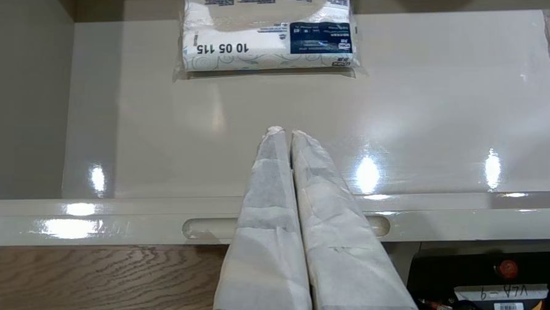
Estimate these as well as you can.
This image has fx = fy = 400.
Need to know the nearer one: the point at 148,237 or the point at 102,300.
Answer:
the point at 148,237
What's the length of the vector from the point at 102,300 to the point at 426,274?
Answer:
approximately 62.4 cm
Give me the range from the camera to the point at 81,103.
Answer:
approximately 47.8 cm
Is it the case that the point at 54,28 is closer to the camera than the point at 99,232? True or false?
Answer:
false
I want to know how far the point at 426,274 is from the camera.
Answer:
approximately 59.2 cm
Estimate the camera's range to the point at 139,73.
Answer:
approximately 48.8 cm
